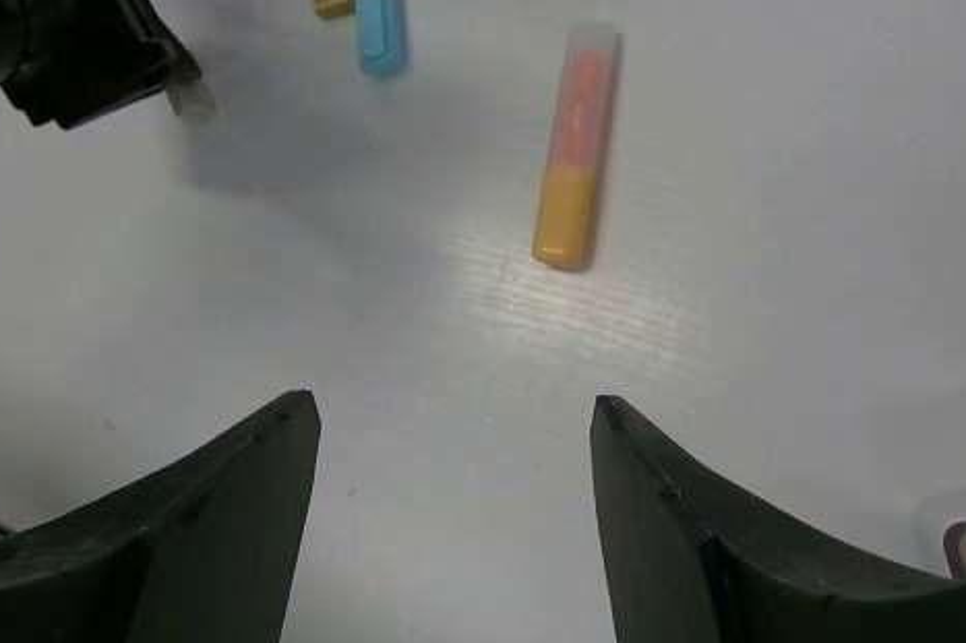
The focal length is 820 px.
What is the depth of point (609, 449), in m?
0.129
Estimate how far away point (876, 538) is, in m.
0.326
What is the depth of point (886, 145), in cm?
34.2
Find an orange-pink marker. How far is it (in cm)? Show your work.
Location: (567, 216)
Edges: (559, 267), (594, 24)
Apparent span = sqrt((594 - 559)**2 + (267 - 24)**2) = 246 px
Actual span ~ 12.1 cm
Depth = focal length * actual span / apparent span = 820 * 12.1 / 246 = 40.3 cm
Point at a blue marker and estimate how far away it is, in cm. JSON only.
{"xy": [383, 44], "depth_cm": 41.6}
